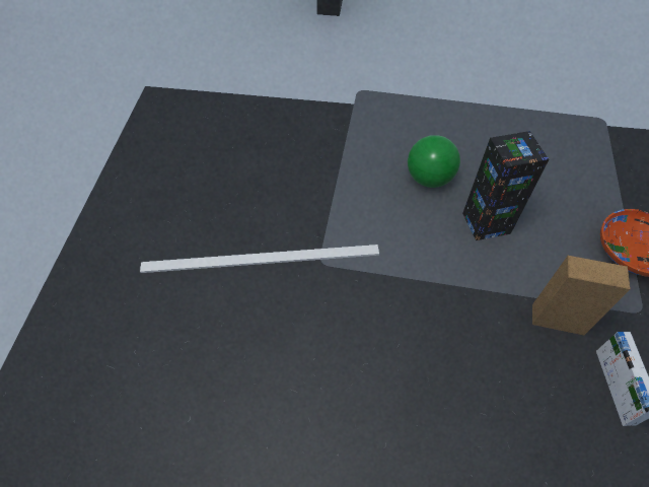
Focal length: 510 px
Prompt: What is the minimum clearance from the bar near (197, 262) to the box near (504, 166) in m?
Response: 0.126 m

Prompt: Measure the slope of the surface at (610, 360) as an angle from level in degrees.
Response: 90°

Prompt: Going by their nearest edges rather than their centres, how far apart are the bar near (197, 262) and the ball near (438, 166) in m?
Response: 0.108 m

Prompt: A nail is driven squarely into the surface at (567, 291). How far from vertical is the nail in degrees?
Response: 90°

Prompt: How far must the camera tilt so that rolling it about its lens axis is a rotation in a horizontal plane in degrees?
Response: 35°

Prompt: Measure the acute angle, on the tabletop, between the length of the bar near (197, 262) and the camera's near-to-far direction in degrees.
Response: 85°

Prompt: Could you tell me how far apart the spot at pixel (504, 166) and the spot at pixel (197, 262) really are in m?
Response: 0.377 m

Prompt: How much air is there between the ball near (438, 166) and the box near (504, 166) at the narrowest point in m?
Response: 0.038 m

